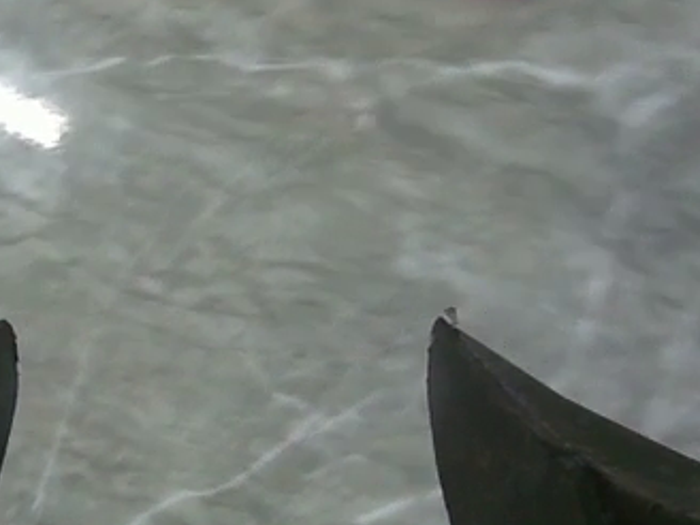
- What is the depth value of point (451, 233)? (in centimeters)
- 29.5 cm
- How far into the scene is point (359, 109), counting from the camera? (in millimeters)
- 281 mm
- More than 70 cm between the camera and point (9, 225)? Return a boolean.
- False
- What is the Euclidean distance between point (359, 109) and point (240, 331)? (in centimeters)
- 9.2 cm
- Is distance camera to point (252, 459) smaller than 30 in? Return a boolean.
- True
